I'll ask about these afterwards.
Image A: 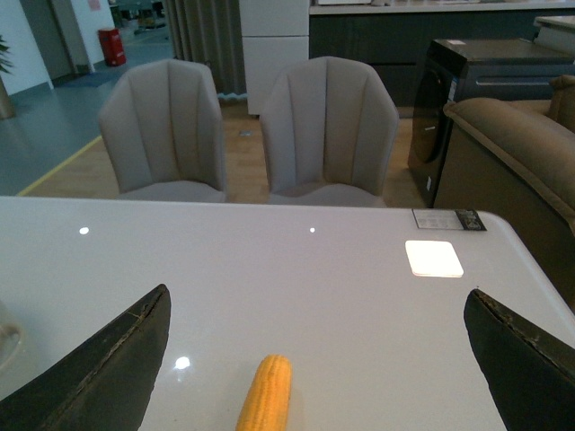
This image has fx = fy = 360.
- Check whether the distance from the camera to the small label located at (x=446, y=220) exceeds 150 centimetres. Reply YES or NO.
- NO
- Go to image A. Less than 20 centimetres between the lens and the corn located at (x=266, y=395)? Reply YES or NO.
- NO
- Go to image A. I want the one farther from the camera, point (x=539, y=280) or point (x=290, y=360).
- Point (x=539, y=280)
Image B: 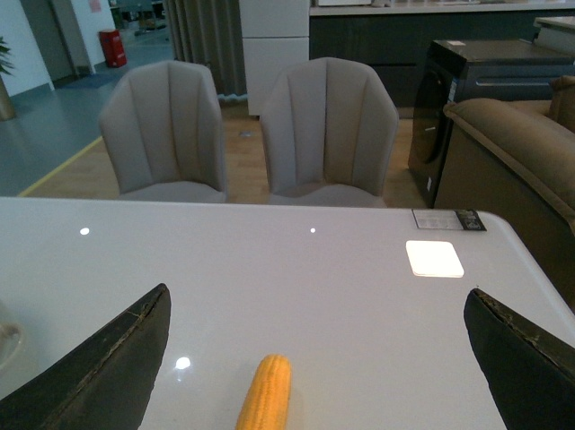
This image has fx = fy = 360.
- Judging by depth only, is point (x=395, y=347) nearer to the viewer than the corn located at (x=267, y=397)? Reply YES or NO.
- NO
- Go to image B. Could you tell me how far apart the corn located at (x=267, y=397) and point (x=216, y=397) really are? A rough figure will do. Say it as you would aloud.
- Nine centimetres
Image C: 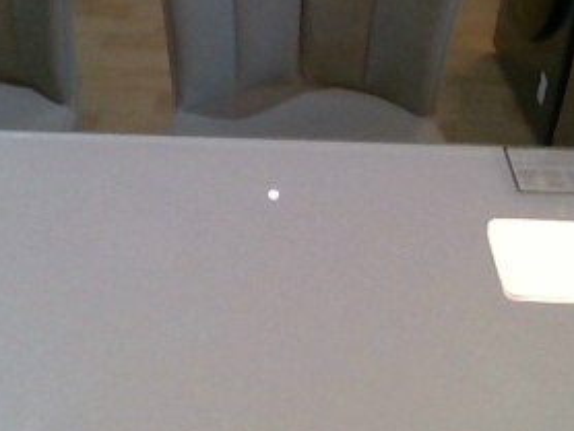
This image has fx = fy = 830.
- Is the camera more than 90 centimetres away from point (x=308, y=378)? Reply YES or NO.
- NO
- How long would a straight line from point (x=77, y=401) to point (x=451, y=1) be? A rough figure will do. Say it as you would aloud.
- Eighty-five centimetres
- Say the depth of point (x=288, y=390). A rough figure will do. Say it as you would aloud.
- Fifty-five centimetres
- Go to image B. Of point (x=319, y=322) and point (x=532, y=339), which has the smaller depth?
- Point (x=532, y=339)
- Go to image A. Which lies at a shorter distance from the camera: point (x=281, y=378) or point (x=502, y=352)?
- Point (x=502, y=352)
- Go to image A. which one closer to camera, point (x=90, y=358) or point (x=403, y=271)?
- Point (x=90, y=358)
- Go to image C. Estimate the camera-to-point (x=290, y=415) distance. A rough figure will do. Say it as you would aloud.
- Fifty-three centimetres
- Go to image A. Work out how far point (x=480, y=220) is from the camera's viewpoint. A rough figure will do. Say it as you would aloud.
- Seventy-six centimetres
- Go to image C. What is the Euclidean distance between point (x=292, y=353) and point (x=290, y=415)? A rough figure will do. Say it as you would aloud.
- Six centimetres
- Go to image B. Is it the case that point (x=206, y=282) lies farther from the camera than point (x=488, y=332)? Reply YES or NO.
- YES
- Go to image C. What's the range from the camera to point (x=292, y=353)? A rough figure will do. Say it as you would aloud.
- Fifty-eight centimetres
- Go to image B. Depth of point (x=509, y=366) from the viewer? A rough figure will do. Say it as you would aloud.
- Eight centimetres
